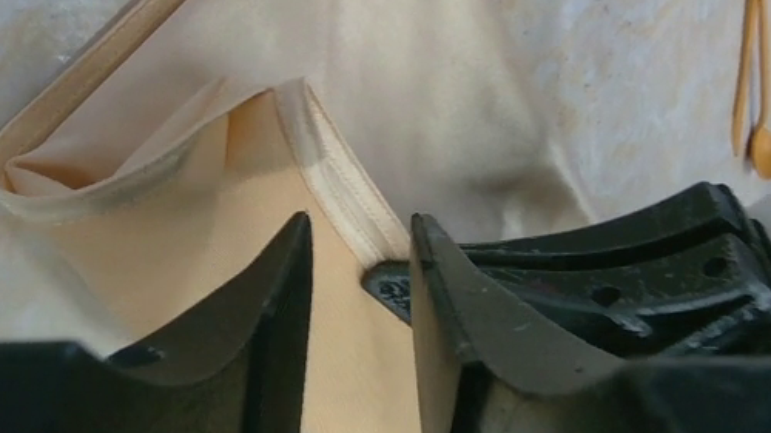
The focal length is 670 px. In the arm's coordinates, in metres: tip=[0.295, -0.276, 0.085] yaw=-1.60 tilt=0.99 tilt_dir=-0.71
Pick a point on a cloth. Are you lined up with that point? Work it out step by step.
Cloth: at (309, 117)
Where the gripper would land if lowered vertically: (231, 191)
Gap right in the image: about 0.017 m
Gap up in the image: about 0.021 m
Image right, in the arm's axes = (cos(yaw), sin(yaw)) = (cos(-1.60), sin(-1.60)) = (-0.029, -1.000)
Image up, in the arm's axes = (-sin(yaw), cos(yaw)) = (1.000, -0.029)
Move = gap right * image right + gap up * image up = 0.017 * (-0.029, -1.000) + 0.021 * (1.000, -0.029) = (0.021, -0.018) m
New position = tip + move = (0.295, -0.276) + (0.021, -0.018) = (0.316, -0.294) m
Distance to move = sqrt(0.021^2 + (-0.018)^2) = 0.028 m
Lined up (within 0.02 m)? 0.028 >= 0.02, so no
